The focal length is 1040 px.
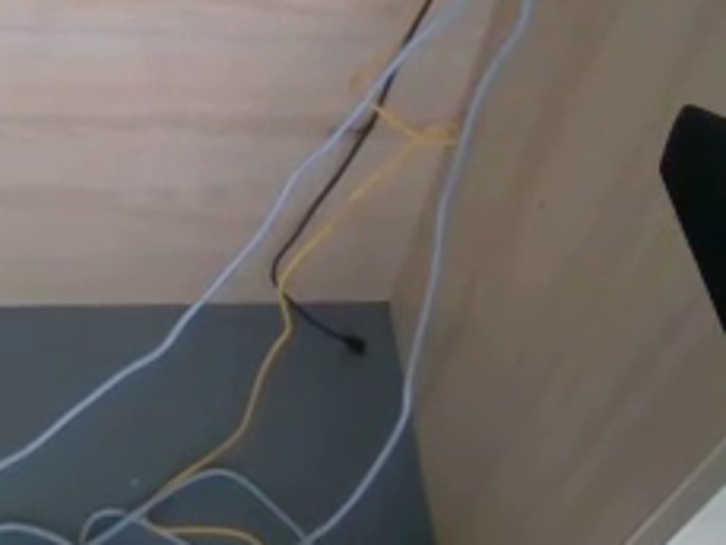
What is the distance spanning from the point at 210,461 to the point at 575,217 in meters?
0.516

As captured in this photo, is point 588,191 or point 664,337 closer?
point 664,337

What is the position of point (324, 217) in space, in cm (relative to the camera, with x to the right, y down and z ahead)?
(-4.3, -6.0, 115.7)

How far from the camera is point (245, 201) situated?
3.684 feet

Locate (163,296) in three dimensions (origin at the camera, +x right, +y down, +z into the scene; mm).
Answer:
(-236, 30, 1235)

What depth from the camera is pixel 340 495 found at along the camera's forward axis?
1163 millimetres

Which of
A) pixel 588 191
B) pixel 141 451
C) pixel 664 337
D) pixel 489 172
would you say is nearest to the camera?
pixel 664 337

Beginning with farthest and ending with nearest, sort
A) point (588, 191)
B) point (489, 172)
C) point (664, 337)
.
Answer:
1. point (489, 172)
2. point (588, 191)
3. point (664, 337)

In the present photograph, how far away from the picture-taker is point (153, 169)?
1066 mm

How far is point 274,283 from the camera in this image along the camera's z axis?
4.057 ft

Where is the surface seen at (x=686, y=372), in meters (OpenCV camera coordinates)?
(0.199, 0.061, 0.710)

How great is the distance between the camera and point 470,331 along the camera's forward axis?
1044 millimetres

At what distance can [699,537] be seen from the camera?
0.733 metres

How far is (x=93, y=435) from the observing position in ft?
3.746

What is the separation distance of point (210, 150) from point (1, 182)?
218 mm

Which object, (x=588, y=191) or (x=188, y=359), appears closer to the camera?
(x=588, y=191)

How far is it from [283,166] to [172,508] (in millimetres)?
377

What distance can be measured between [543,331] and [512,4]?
0.909 feet

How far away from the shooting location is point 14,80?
942 mm

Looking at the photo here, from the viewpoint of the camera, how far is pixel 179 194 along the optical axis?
1102mm

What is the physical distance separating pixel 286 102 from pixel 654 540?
506 mm

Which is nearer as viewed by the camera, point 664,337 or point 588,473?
point 664,337

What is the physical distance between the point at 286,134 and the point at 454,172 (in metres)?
0.171
